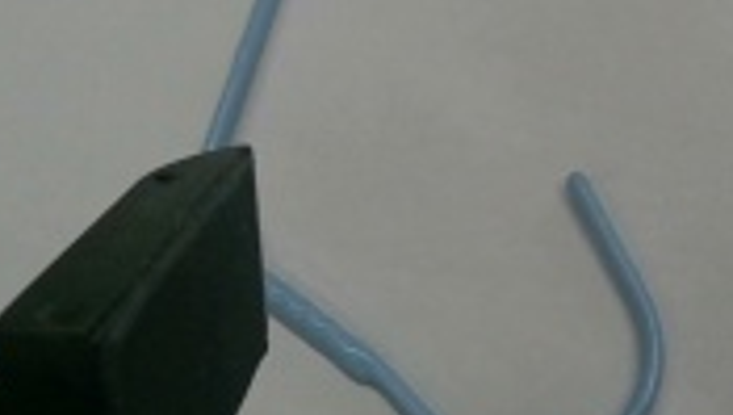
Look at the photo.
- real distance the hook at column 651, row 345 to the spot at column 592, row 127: 4.8 cm.
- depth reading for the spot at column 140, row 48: 21.9 cm.
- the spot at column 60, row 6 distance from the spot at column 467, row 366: 13.3 cm.
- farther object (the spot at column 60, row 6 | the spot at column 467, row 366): The spot at column 60, row 6.
